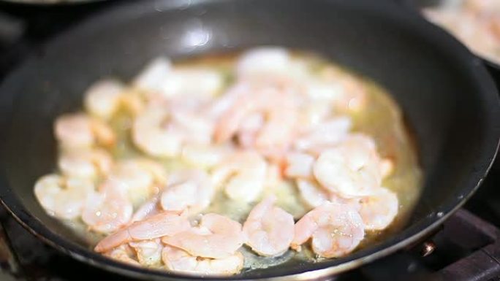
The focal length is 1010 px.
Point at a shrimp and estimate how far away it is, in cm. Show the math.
Location: (146, 230)
Edge pixels: (93, 249), (186, 218)
Size in pixels = sqrt((186 - 93)^2 + (249 - 218)^2) = 98 px
Actual size ≈ 5.2 cm
Depth = focal length * actual size / size in pixels = 1010 * 5.2 / 98 = 53.6 cm
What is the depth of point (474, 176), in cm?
52.2
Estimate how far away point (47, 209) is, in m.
0.57
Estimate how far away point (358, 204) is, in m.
0.56
